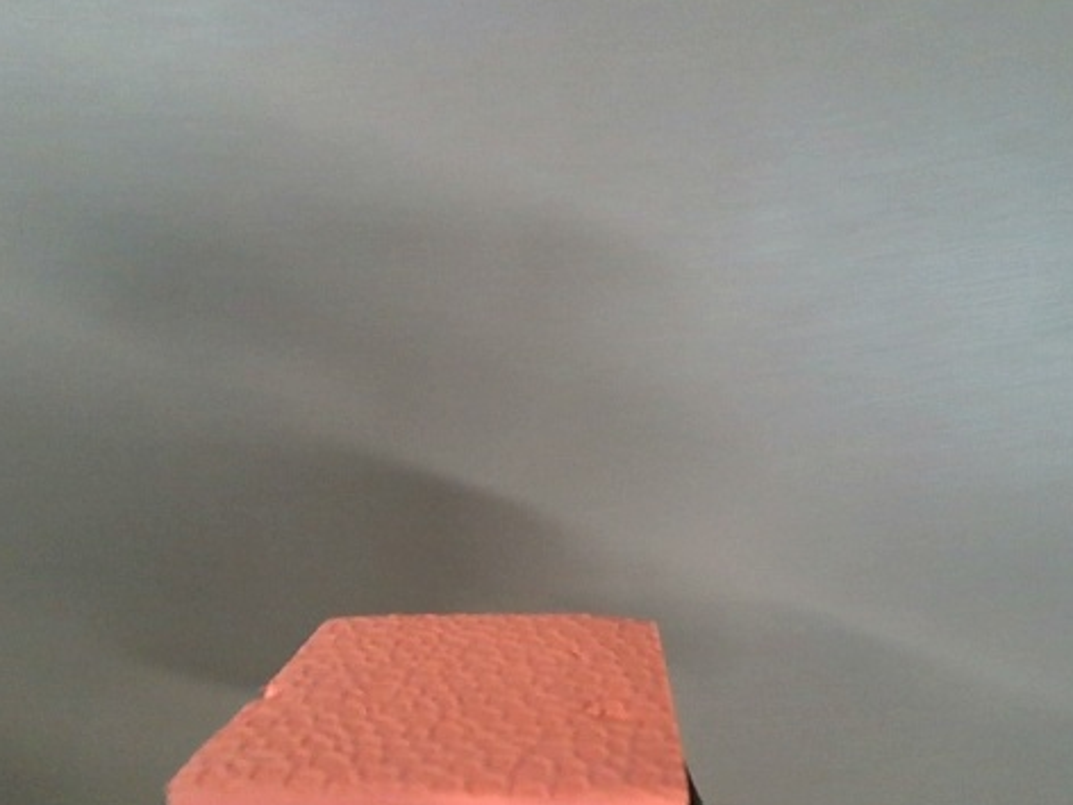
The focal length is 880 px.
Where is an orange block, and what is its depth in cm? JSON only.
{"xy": [448, 794], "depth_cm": 10.3}
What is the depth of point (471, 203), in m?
0.21
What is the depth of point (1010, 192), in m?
0.20
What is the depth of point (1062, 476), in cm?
21.6
